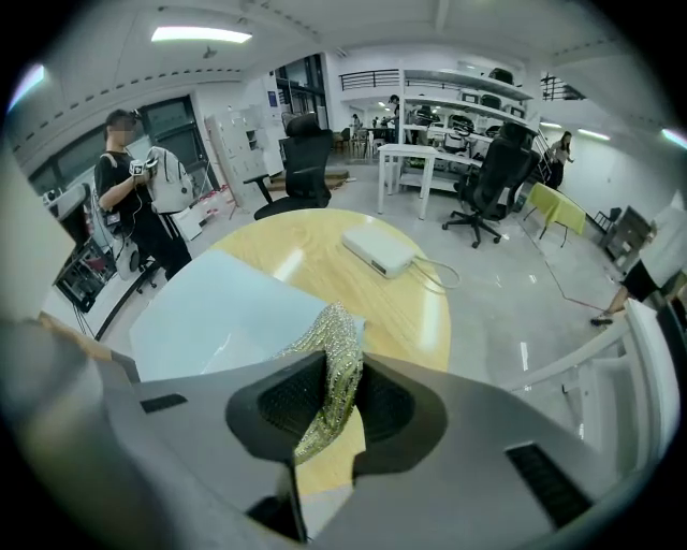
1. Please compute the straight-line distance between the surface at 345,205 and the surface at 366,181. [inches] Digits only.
51
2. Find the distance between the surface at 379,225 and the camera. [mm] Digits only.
396
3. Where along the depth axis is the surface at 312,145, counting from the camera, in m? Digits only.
1.19
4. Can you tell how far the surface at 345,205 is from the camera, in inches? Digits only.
91
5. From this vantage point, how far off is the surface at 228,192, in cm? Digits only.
252
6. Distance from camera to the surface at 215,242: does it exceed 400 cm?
No
